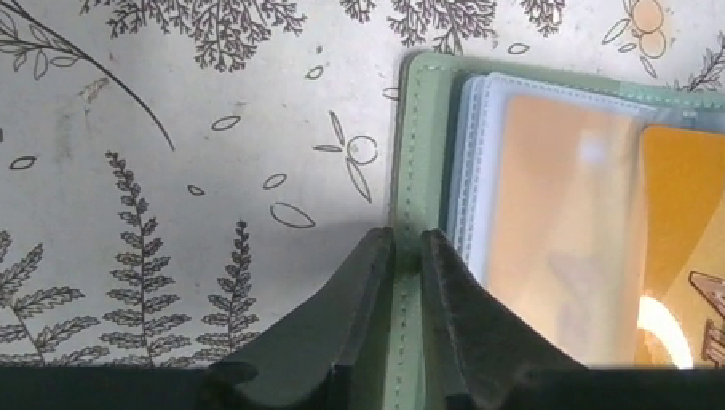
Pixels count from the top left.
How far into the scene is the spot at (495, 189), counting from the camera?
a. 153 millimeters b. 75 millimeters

a

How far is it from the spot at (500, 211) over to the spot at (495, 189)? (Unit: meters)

0.005 meters.

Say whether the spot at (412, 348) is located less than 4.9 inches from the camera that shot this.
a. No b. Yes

a

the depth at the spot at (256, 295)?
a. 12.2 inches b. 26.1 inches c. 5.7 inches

c

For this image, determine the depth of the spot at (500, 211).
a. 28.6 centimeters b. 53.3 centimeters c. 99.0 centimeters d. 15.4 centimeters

d

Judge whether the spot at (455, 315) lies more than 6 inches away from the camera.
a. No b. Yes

a

